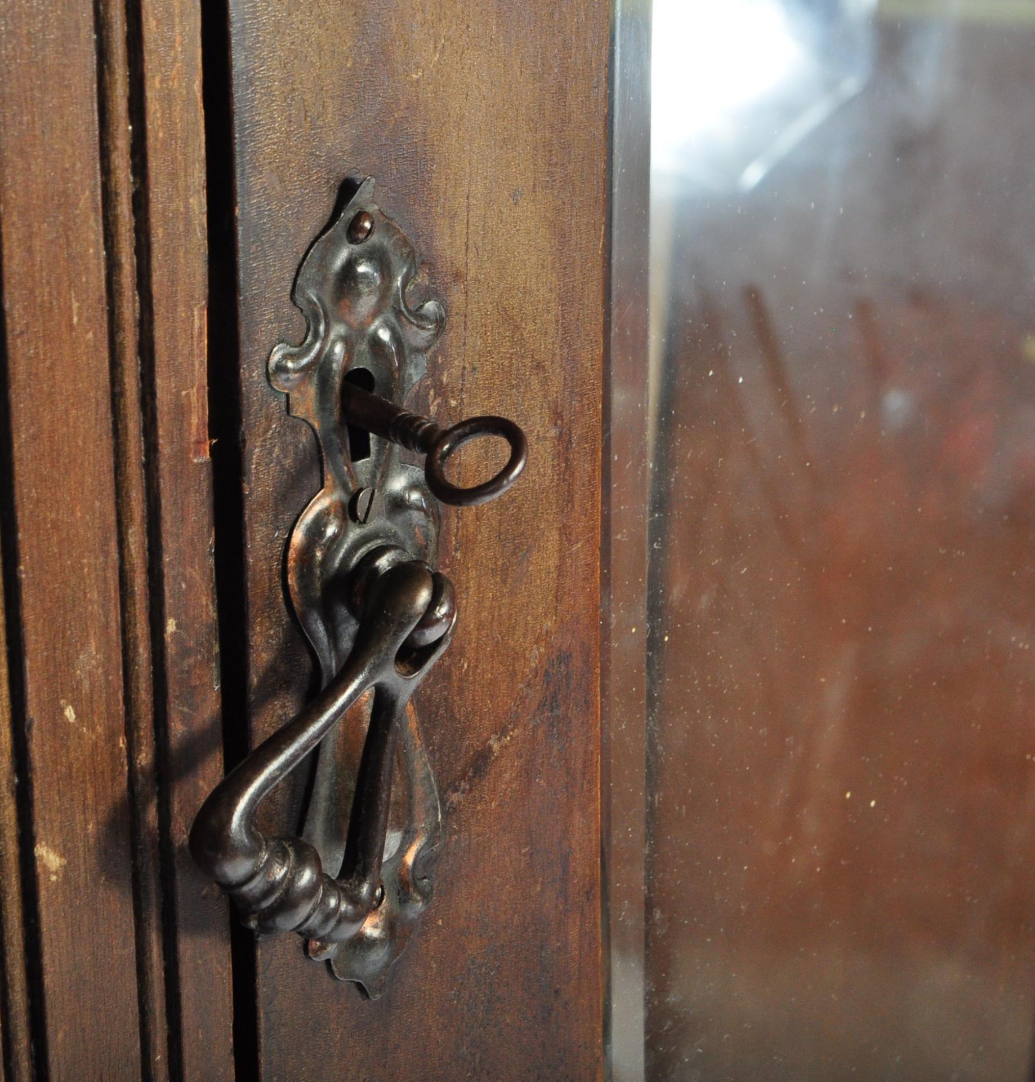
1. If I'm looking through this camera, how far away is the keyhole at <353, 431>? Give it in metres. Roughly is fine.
That's 0.30 m.
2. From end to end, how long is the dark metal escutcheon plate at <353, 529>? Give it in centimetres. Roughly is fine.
My estimate is 13 cm.
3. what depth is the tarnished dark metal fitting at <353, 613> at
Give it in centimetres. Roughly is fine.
Looks like 29 cm.
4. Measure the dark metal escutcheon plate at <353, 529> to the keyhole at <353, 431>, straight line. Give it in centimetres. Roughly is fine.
About 2 cm.
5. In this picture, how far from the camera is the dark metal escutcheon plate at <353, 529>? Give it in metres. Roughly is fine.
0.29 m from the camera.
